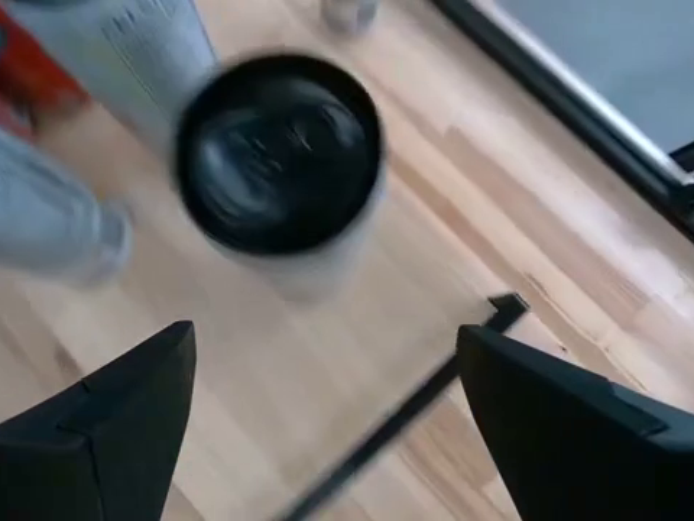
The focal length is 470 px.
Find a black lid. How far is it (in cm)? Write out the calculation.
Location: (279, 129)
Endpoints: (177, 154), (380, 154)
Span in pixels = 380 − 177 = 203 px
True span ≈ 5.2 cm
Distance from the camera = focal length × true span ÷ span in pixels = 470 × 5.2 ÷ 203 = 12.0 cm
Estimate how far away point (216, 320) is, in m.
0.267
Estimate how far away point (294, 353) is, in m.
0.262
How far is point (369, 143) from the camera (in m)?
0.117
